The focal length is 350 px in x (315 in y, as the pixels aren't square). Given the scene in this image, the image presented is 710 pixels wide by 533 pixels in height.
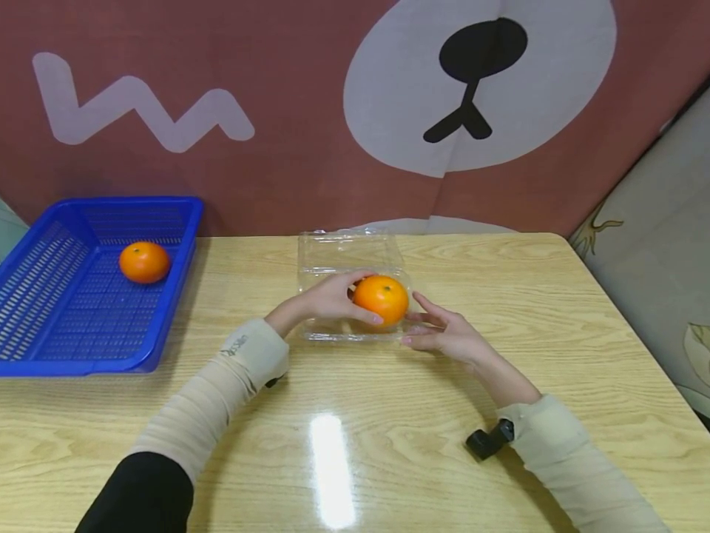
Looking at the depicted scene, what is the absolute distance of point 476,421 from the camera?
0.461 metres

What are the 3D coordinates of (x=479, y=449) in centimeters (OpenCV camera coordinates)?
(13.8, 22.9, 41.4)

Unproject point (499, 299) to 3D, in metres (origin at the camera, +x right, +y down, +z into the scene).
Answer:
(0.230, 0.060, 0.600)

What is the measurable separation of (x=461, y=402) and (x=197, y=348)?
0.378 metres

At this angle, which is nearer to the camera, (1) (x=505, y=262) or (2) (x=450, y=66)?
(2) (x=450, y=66)

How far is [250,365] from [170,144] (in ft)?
1.225

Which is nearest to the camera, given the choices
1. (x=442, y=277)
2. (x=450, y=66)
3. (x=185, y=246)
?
(x=450, y=66)

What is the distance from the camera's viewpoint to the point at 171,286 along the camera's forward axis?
445 mm

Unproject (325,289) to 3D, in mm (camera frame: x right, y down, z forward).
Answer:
(-39, 32, 448)

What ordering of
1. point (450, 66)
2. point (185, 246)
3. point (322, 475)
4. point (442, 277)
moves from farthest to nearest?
point (442, 277) → point (185, 246) → point (450, 66) → point (322, 475)

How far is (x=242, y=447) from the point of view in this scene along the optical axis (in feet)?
1.332

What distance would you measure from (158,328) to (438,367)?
0.378 m

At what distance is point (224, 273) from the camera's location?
598mm

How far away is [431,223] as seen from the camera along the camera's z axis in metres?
0.673

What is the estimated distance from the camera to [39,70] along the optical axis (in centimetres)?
39.1

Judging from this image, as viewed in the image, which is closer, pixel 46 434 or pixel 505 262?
pixel 46 434

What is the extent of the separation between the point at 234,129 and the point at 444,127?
29.8 cm

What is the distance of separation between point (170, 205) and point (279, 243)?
8.19 inches

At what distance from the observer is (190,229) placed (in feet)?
1.689

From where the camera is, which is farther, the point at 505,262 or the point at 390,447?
the point at 505,262

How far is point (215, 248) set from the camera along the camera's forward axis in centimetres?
64.0

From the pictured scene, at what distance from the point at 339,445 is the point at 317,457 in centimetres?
3.0

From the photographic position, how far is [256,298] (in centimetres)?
56.7
